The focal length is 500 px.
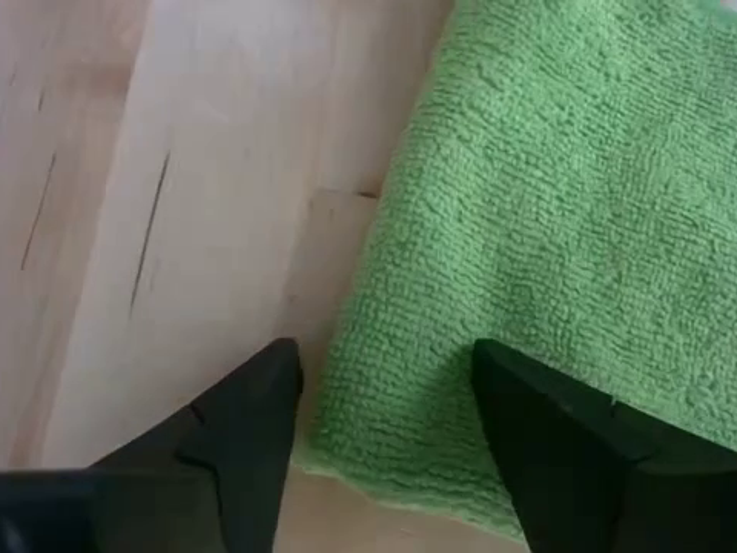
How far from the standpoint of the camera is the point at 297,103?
111 mm

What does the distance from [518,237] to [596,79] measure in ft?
0.15

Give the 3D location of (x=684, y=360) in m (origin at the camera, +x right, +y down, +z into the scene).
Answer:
(0.071, 0.019, 0.115)

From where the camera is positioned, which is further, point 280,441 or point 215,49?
point 215,49

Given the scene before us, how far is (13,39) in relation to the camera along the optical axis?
10.1 centimetres

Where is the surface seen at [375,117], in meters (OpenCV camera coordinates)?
(0.001, -0.036, 0.115)

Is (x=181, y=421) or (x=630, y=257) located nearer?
(x=181, y=421)

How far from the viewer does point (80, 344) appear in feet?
0.31

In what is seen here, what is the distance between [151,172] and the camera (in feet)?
0.34

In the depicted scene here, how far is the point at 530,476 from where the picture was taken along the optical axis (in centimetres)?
8.3

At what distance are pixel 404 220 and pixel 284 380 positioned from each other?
4.1cm

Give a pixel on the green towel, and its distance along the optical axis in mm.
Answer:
(598, 231), 116 mm

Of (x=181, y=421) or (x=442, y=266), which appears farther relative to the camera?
(x=442, y=266)

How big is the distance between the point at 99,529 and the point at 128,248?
2.92 inches

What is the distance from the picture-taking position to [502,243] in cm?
11.1

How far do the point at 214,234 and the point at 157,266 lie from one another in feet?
0.04

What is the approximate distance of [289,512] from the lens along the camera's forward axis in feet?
0.32

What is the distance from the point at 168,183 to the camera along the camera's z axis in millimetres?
103
